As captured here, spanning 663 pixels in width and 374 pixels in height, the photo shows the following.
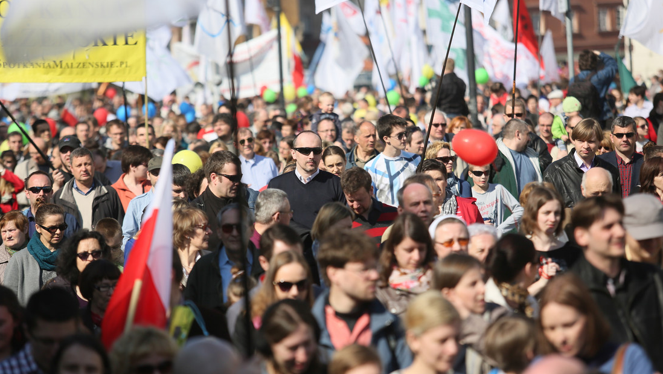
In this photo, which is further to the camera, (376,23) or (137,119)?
(376,23)

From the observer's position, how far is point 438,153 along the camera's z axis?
16.5m

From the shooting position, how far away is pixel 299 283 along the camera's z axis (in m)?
8.94

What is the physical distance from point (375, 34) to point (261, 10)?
397cm

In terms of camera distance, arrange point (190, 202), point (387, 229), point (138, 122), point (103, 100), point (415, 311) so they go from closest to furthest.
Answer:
point (415, 311) < point (387, 229) < point (190, 202) < point (138, 122) < point (103, 100)

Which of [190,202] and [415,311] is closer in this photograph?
[415,311]

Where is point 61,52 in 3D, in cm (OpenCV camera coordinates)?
(-216, -107, 1430)

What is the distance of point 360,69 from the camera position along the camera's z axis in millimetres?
43221

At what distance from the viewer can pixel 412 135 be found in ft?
59.9

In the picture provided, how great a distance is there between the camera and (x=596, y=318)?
7468 millimetres

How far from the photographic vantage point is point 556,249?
1067cm

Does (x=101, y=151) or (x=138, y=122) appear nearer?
(x=101, y=151)

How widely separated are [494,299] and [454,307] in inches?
63.0

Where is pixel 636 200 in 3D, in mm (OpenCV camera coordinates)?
(1537, 67, 9025)

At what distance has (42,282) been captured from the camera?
13.1 m

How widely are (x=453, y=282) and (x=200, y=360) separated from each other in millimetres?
1953

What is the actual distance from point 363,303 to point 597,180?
16.9 ft

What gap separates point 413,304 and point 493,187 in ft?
26.3

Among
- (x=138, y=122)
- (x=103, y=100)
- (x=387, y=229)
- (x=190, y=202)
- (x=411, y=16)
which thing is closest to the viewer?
(x=387, y=229)

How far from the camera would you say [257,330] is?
8616 millimetres

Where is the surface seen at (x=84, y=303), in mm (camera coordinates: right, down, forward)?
(-1577, 745, 11437)

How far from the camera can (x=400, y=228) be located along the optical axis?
32.0 feet

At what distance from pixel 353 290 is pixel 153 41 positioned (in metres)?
25.4
